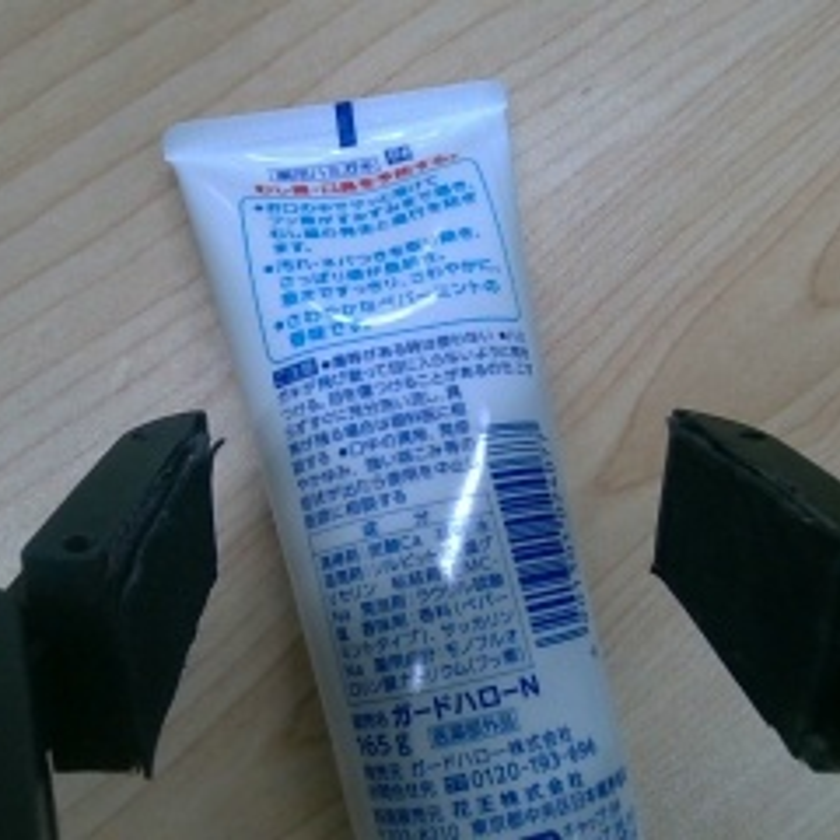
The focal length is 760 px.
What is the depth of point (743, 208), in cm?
14.7
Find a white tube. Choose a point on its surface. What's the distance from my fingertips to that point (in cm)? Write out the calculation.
Where the fingertips would meet: at (425, 433), depth: about 11.2 cm
White tube: at (411, 460), depth: about 10.8 cm
Ahead = object depth - fingertip depth = 10.8 - 11.2 = -0.4 cm
Right of the fingertips: about -0.2 cm
Down from the fingertips: about 0.4 cm
Total distance = sqrt(ahead^2 + right^2 + down^2) = sqrt((-0.4)^2 + (-0.2)^2 + 0.4^2) = 0.6 cm
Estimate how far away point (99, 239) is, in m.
0.138
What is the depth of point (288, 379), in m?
0.115
